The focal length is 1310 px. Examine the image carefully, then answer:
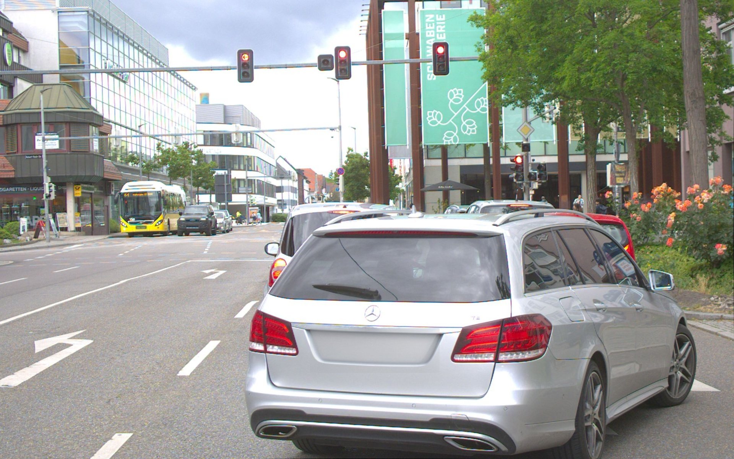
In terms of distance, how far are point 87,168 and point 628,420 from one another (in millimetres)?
73316

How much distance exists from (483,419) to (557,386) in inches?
20.5

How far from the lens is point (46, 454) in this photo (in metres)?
8.19

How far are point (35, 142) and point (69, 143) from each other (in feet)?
6.73

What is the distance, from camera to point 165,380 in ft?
38.4

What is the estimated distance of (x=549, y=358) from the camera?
6.59m

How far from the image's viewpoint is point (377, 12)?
235ft

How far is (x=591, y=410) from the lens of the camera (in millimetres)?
7091

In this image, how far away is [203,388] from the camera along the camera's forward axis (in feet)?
36.0

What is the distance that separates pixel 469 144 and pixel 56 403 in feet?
228

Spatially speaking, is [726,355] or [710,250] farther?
[710,250]

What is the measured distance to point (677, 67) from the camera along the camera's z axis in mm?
27024

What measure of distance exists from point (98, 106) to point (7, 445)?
73.0 metres

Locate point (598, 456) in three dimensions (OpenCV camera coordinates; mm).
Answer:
(1288, 1272, 7233)

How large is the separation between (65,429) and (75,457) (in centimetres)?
112

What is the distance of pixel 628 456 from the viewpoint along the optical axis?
8074 mm

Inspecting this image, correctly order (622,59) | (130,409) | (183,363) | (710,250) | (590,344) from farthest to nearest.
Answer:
(622,59)
(710,250)
(183,363)
(130,409)
(590,344)

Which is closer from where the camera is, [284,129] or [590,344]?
[590,344]

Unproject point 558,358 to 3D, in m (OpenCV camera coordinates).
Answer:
(0.98, 0.67, 6.64)

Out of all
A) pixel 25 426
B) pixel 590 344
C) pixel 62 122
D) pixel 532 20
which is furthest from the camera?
pixel 62 122

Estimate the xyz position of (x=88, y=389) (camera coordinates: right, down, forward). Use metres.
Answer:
(-2.33, 1.38, 11.04)

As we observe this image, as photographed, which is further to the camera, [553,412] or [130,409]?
[130,409]

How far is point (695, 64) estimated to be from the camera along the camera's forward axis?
30202 millimetres
